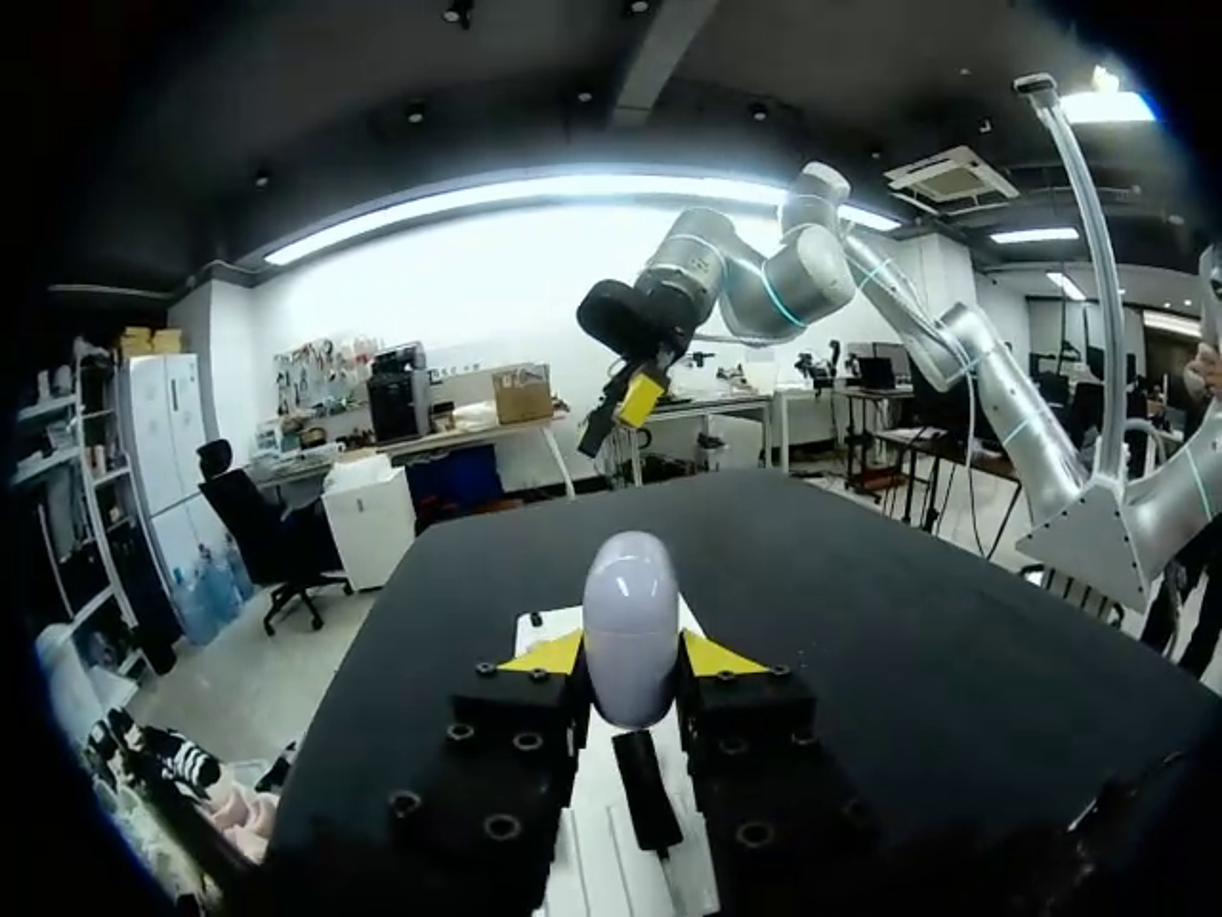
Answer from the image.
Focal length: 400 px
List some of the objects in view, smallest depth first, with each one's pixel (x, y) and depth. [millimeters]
white cabinet: [371, 526]; 1819 mm
black coffee machine: [400, 396]; 2298 mm
cardboard box: [522, 392]; 2380 mm
computer monitor: [875, 373]; 2523 mm
computer monitor: [896, 354]; 3477 mm

